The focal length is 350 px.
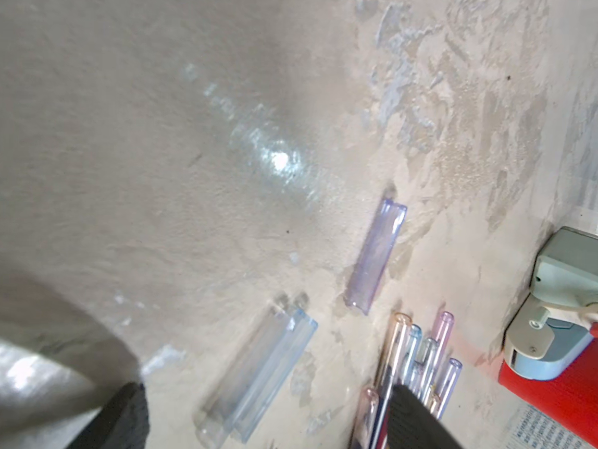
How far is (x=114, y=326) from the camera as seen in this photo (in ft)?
0.281

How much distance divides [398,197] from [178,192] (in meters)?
0.103

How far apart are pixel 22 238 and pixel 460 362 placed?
0.303 metres

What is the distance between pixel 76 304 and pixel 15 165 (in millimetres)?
32

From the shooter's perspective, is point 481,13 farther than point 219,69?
Yes

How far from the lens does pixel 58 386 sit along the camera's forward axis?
8.1 cm

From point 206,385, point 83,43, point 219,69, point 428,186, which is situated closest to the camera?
point 83,43

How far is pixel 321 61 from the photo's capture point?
0.104 metres

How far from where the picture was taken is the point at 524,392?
0.423 m

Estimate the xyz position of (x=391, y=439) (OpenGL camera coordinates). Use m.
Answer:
(0.024, -0.052, -0.097)

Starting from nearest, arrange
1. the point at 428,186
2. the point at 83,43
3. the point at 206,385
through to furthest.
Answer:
1. the point at 83,43
2. the point at 206,385
3. the point at 428,186

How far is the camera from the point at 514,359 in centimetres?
38.7

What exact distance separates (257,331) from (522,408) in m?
0.747

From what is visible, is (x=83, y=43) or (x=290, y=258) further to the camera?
(x=290, y=258)

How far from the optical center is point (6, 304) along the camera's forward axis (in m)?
0.068

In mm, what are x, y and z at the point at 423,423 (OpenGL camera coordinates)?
(29, -44, -89)

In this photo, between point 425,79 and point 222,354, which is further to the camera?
point 425,79

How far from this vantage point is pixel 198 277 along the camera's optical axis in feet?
0.323

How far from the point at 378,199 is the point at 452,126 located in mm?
58

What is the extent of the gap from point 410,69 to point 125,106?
10.6cm

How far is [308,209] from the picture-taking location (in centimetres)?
12.1

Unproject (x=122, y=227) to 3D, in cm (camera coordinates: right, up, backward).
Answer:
(-4.2, 0.0, -7.9)

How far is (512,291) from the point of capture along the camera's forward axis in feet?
1.155
